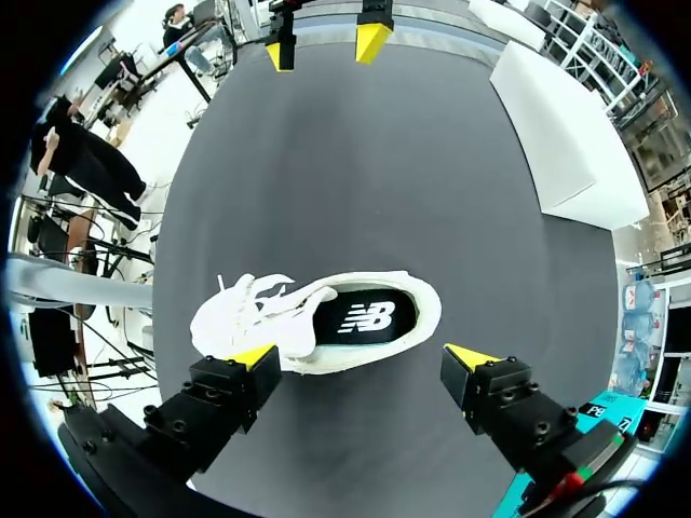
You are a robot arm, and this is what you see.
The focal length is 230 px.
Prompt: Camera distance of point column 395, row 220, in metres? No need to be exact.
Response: 0.29 m

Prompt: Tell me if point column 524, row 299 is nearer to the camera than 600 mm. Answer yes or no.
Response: yes

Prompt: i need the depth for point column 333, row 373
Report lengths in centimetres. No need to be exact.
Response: 26 cm

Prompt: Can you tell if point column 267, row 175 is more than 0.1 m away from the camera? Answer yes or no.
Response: yes

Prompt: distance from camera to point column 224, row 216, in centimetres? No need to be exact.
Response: 29 cm

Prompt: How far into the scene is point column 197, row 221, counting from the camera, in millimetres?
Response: 290 mm

